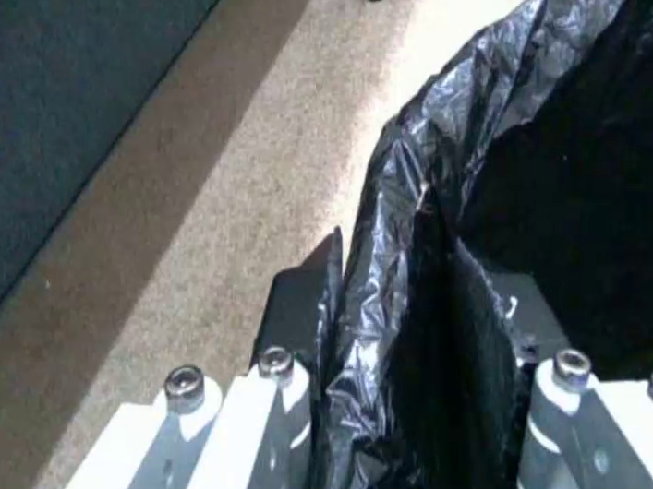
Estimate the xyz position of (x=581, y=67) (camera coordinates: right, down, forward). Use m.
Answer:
(0.087, -0.045, 0.149)

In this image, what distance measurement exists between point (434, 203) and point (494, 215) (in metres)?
0.057

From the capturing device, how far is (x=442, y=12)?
0.508 meters

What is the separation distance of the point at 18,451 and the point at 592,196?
432 mm

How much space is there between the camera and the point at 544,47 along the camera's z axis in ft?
0.483

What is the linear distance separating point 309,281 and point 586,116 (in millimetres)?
118

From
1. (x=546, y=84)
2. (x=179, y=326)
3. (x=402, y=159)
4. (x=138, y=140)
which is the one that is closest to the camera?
(x=402, y=159)

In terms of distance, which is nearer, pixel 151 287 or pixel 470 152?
pixel 470 152

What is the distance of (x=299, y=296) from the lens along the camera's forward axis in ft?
0.365

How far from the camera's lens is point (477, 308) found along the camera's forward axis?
110 mm

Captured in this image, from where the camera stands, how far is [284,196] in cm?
43.2

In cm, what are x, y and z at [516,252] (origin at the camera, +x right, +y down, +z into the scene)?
(8.0, 0.2, 18.4)

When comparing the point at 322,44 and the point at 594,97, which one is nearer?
the point at 594,97

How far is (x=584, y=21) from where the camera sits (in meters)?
0.147

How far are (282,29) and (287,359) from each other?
502mm

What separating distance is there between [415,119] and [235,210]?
0.324 m

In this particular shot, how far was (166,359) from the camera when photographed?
0.377m

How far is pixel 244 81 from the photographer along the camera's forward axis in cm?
51.7

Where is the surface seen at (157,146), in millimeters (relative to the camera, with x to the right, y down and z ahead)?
(-178, -78, 493)

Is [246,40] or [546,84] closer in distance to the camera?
[546,84]

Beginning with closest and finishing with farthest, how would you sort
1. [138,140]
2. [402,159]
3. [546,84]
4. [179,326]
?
[402,159]
[546,84]
[179,326]
[138,140]

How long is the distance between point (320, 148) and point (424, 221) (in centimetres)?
33.7

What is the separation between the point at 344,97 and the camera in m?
0.476
